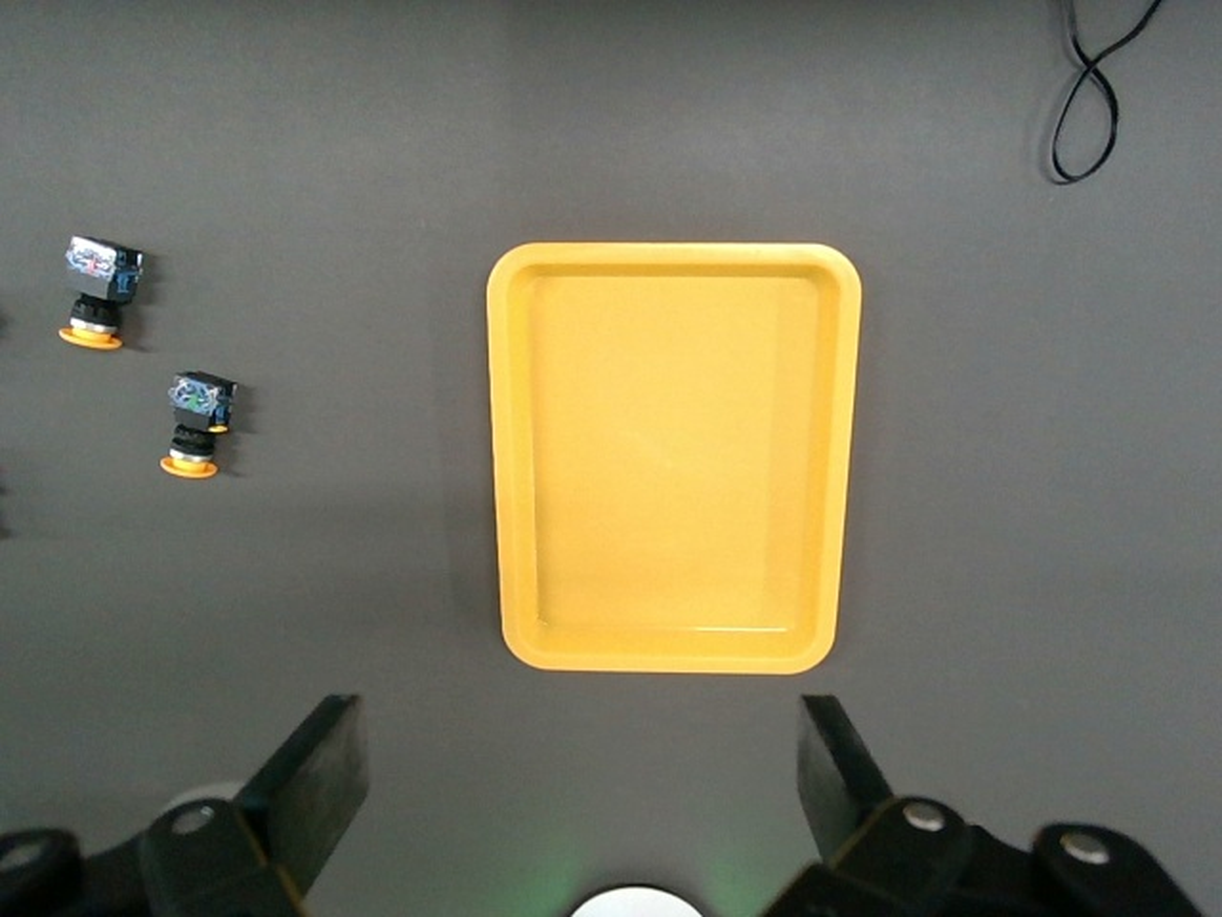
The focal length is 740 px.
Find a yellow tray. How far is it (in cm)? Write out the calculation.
Position in the image: (669, 459)
Endpoints: (674, 243), (674, 671)
Span in the image = 671 - 243 = 428 px
Real span ≈ 33.2 cm
Depth = focal length × real span / span in the image = 740 × 33.2 / 428 = 57.4 cm
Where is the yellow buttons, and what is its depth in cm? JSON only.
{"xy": [96, 291], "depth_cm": 54.4}
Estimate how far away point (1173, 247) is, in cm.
52.4
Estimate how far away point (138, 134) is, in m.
0.54
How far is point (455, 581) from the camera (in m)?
0.62
